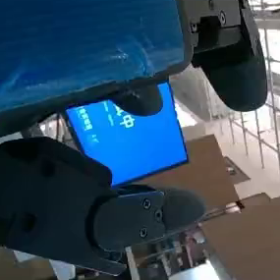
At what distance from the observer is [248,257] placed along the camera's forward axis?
285.3 cm

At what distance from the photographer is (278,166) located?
14.696 ft

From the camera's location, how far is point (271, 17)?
156.40 inches

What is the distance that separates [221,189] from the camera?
4.243 metres

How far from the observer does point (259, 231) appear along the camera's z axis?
3.120 meters

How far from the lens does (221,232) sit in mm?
3247

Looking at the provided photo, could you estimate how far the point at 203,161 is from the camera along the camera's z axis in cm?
451.8

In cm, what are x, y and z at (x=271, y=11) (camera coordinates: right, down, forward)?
(136.9, -133.9, 398.0)

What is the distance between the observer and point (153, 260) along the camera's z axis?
3496 millimetres

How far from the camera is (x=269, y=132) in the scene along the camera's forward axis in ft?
15.169
